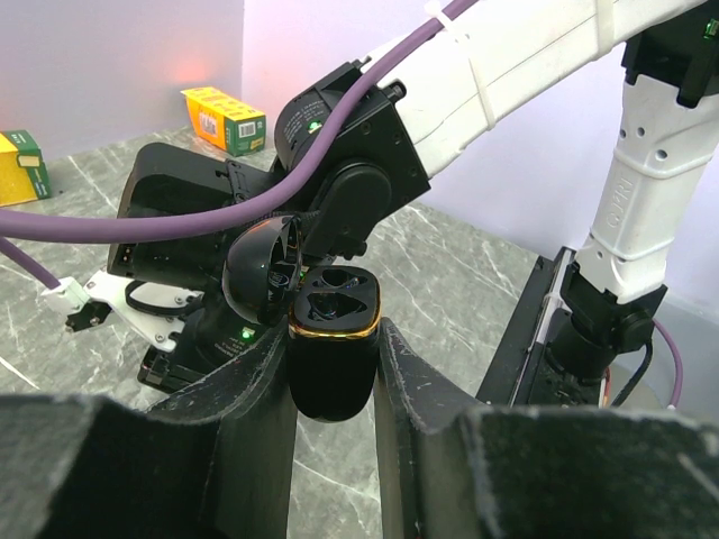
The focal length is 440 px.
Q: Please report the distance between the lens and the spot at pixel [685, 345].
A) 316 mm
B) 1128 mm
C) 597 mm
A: C) 597 mm
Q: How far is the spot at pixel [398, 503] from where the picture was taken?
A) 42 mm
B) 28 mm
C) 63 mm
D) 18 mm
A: C) 63 mm
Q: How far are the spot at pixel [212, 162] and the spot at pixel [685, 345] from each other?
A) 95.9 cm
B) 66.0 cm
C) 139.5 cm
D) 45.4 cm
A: B) 66.0 cm
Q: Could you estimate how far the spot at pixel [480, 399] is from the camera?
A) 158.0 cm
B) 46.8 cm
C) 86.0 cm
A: B) 46.8 cm
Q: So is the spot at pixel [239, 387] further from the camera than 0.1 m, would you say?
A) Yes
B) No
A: B) No
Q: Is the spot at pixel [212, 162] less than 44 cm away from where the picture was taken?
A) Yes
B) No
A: A) Yes
